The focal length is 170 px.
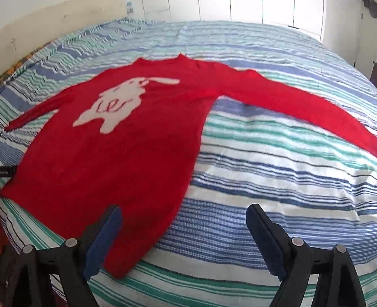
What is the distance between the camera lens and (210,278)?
0.10 metres

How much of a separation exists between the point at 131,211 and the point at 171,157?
7.3cm

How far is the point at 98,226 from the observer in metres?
0.08

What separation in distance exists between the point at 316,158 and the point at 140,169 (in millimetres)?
213

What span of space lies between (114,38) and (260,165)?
4.007 feet

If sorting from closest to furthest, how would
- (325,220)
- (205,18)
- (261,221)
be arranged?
(261,221) → (325,220) → (205,18)

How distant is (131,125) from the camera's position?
24.3cm

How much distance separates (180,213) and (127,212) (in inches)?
1.93

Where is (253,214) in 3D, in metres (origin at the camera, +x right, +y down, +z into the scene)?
(0.039, 0.036, 0.094)

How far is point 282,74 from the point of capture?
0.34 metres

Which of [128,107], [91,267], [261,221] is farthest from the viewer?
[128,107]

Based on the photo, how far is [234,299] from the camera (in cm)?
8.9

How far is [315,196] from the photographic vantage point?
0.14m

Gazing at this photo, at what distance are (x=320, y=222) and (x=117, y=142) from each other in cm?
25.6

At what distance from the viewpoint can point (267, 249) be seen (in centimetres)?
7.3

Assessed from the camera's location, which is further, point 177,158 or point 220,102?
point 220,102

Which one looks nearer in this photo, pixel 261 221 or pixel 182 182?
pixel 261 221

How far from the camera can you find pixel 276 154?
7.30 inches

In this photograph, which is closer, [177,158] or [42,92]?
[177,158]

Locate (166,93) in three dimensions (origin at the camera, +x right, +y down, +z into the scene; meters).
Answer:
(-0.038, -0.110, 0.304)

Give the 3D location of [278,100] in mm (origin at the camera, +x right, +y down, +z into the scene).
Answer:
(153, -92, 260)

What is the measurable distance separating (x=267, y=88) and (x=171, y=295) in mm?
338

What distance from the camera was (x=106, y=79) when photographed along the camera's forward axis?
0.42 metres
